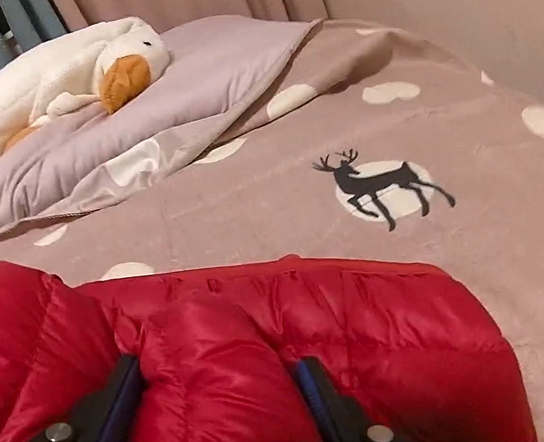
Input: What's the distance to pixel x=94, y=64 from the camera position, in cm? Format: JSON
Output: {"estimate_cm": 57}
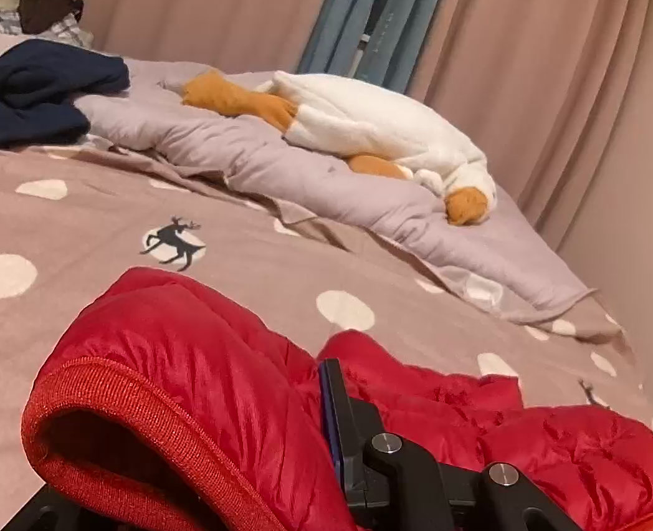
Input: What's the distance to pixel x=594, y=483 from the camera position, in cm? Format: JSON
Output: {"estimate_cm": 13}
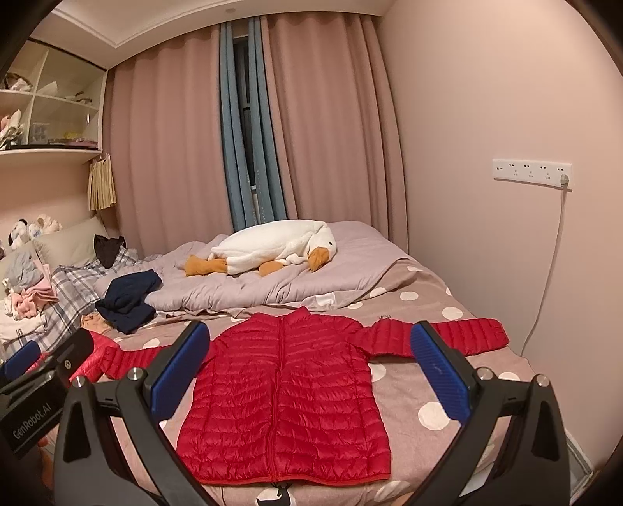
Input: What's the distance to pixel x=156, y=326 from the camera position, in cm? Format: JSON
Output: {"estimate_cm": 77}
